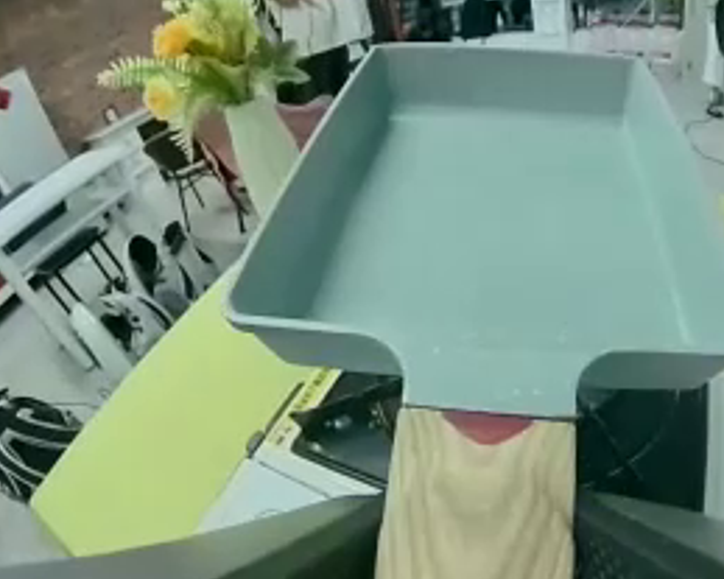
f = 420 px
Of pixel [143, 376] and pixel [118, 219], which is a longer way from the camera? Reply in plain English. Pixel [118, 219] is further away.
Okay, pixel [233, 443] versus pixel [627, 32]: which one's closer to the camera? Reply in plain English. Pixel [233, 443].
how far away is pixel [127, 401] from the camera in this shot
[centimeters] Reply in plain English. 46.2 centimetres or so.
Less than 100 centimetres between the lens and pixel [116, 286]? no
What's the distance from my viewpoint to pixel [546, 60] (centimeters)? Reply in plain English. I'd say 17.5 centimetres.
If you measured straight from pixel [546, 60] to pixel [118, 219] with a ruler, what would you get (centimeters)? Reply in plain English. Looks like 278.1 centimetres.
